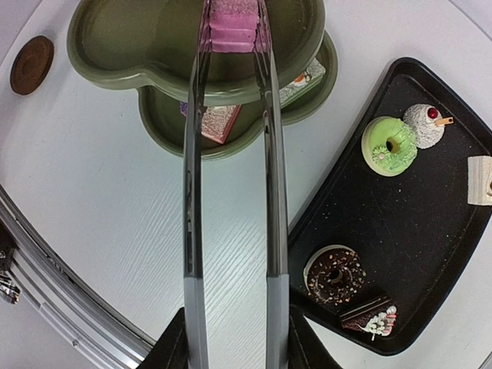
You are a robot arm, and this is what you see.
Straight-line check: does the black tray at <410, 224> lie more than 18 inches from the fingertips?
no
As the camera sees it, how much left or right, up or down, and forward or back does the green doughnut at <388, 138> need to travel to get to the black tray at <410, 224>?
right 1.8 inches / down 4.1 inches / forward 0.6 inches
